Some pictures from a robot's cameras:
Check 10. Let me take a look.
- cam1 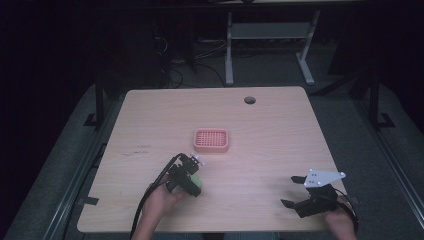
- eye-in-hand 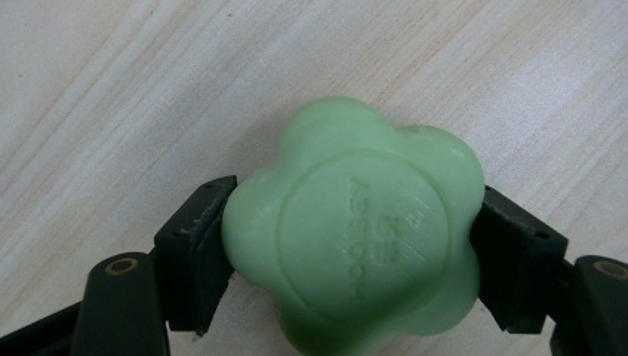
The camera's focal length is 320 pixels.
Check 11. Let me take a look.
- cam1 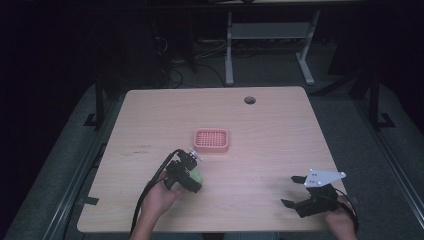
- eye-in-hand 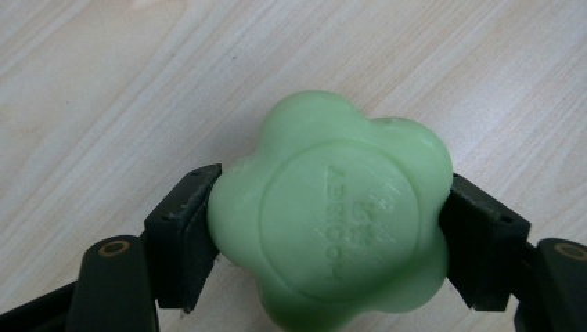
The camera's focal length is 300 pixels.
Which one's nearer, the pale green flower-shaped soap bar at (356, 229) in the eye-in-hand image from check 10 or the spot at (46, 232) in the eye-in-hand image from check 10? the pale green flower-shaped soap bar at (356, 229) in the eye-in-hand image from check 10
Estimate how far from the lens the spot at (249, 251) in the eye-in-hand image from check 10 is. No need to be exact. roughly 3 inches
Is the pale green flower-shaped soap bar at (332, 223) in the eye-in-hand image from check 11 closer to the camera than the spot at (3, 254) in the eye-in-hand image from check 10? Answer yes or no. yes
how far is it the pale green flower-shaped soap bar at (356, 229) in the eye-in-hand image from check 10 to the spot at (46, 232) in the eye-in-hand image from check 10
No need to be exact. roughly 4 inches
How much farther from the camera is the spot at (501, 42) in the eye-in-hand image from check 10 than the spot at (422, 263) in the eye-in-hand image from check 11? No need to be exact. 1 inch
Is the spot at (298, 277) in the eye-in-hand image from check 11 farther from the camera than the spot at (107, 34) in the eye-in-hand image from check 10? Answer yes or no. no
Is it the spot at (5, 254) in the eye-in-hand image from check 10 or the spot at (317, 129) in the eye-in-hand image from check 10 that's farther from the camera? the spot at (5, 254) in the eye-in-hand image from check 10
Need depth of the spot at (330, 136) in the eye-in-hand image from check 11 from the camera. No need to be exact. roughly 3 inches
